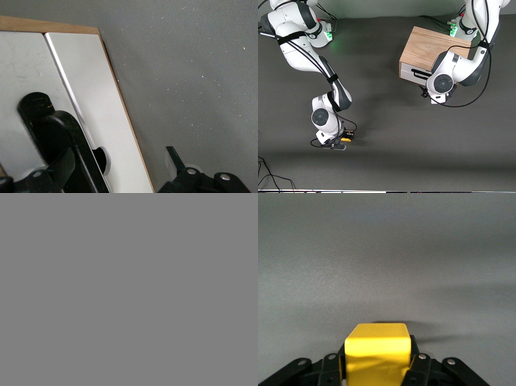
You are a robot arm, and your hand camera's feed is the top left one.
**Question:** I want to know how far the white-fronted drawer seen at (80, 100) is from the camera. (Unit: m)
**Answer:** Close to 0.180 meters.

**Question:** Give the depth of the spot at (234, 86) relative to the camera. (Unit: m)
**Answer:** That's 0.220 meters.

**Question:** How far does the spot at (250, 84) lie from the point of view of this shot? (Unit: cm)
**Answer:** Close to 21.2 centimeters.

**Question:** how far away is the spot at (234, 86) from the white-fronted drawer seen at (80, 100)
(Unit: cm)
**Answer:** I'd say 20.9 centimeters.

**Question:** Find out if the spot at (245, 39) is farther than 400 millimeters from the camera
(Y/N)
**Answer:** N

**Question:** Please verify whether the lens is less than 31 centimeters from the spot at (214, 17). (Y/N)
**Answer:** Y

